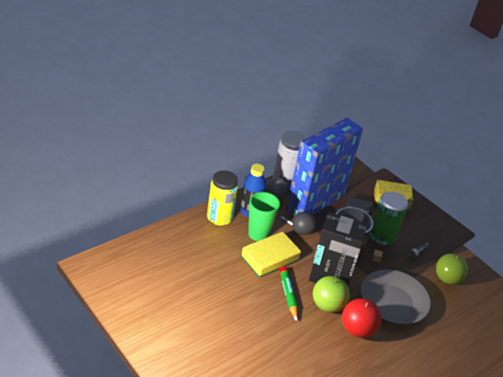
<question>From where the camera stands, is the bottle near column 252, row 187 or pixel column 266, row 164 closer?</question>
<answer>The nearer one is the bottle near column 252, row 187.</answer>
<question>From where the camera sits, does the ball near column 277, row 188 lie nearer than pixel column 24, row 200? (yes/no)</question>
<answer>Yes.</answer>
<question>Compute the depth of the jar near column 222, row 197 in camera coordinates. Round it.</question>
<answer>Depth: 1.7 m.</answer>
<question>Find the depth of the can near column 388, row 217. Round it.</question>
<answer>1.8 m from the camera.</answer>
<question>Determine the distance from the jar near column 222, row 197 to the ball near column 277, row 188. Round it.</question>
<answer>The distance is about 0.2 m.</answer>
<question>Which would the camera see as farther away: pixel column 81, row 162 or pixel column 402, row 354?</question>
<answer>Pixel column 81, row 162 is the more distant one.</answer>
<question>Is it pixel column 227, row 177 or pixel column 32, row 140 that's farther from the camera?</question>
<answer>Pixel column 32, row 140 is further.</answer>
